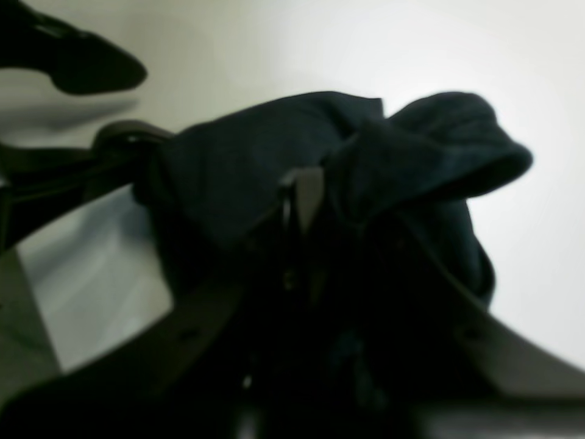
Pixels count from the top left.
Taking depth into account, point (x=348, y=21) and point (x=82, y=296) are 24 centimeters apart.
Point (x=272, y=66) lies at roughly 22 centimeters from the camera.
The camera is separated from point (x=82, y=296) by 21 centimeters.
The distance between the lens and point (x=84, y=277) is 21 centimeters.
From where the picture was taken, point (x=397, y=74) is about 22 centimeters away.
The camera is separated from point (x=120, y=191) by 22 centimeters.
The distance between the lens and point (x=223, y=72) is 22 centimeters.
